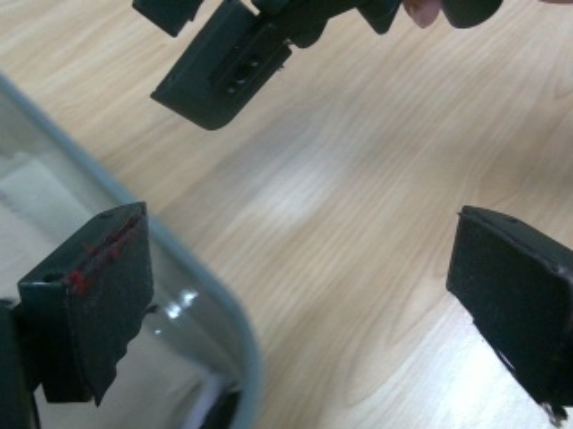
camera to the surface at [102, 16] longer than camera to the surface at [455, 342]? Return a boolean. True
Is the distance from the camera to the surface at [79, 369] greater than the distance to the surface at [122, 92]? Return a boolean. False
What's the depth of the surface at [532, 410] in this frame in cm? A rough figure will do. 19 centimeters
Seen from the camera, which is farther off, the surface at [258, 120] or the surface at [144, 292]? The surface at [258, 120]
